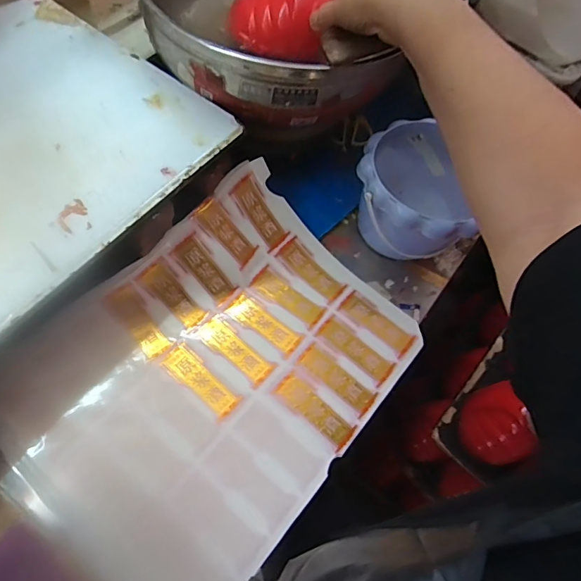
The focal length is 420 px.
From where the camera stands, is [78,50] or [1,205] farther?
[78,50]

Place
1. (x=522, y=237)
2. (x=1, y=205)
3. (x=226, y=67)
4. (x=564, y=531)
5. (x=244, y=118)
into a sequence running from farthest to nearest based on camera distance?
(x=244, y=118), (x=226, y=67), (x=1, y=205), (x=522, y=237), (x=564, y=531)

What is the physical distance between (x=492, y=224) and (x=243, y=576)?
0.366 meters

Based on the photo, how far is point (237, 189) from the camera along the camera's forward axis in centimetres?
48.9

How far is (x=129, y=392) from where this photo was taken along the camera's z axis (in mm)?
431

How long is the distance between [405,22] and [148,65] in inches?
11.27

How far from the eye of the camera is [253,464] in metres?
0.428

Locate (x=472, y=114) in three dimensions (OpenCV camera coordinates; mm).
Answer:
(131, -129, 345)

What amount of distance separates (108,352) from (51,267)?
129mm

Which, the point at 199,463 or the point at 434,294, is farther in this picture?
the point at 434,294

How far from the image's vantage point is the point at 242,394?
1.496ft

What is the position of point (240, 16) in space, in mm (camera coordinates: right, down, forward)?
(-62, -316, 505)

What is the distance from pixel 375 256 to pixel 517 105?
10.63 inches

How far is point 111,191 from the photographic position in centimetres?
39.4

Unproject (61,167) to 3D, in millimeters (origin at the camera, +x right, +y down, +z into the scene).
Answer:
(-226, -120, 394)

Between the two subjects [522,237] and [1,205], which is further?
[1,205]

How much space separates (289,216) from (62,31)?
349 mm

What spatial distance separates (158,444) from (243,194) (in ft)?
0.957

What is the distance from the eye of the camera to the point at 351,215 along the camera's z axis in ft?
1.978

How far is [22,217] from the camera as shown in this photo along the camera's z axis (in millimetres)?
364

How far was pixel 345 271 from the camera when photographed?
0.558 metres

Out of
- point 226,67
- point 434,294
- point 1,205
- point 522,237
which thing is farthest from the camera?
point 434,294

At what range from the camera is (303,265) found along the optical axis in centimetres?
54.7
